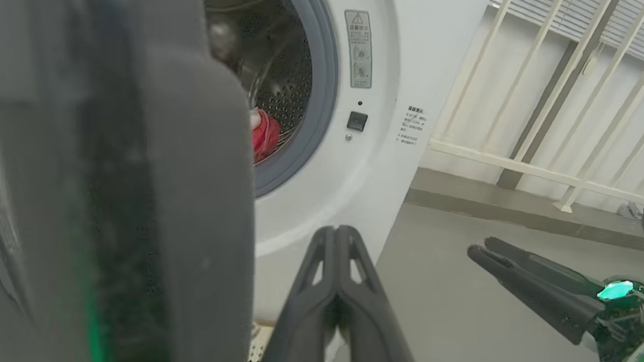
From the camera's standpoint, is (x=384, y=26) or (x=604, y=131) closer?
(x=384, y=26)

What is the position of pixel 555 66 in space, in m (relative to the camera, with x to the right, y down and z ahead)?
(0.941, -0.463, 1.370)

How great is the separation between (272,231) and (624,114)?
1532mm

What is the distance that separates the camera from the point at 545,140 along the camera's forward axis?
146.7 centimetres

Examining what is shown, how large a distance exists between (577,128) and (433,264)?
35.37 inches

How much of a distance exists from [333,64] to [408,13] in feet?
0.31

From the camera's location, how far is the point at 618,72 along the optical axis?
1284 mm

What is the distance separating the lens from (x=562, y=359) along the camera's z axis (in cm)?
82.7

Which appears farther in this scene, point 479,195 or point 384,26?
point 479,195

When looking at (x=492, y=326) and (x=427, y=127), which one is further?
(x=492, y=326)

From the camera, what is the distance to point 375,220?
48.7 centimetres

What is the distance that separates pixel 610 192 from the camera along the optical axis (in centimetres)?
150.6

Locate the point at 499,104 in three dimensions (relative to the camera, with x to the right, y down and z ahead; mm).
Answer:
(741, -319, 1446)

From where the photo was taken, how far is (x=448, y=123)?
144.5cm

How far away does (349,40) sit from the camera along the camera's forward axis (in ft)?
1.28

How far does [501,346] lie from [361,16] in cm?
81.9

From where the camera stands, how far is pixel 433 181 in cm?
150.2

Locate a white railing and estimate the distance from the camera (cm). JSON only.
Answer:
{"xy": [602, 89], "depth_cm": 128.8}
